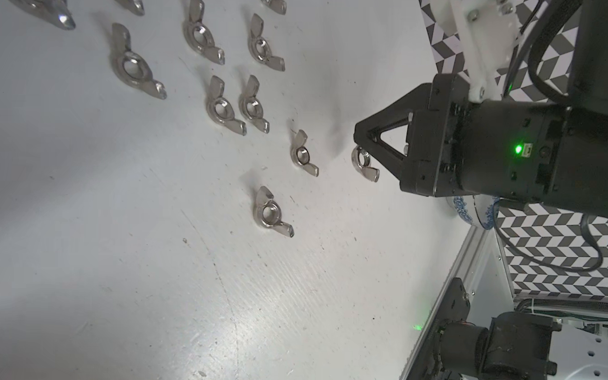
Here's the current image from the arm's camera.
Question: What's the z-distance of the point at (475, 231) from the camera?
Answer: 19.0 inches

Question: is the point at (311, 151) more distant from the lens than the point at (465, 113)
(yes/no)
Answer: Yes

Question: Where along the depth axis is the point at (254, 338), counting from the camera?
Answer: 8.6 inches

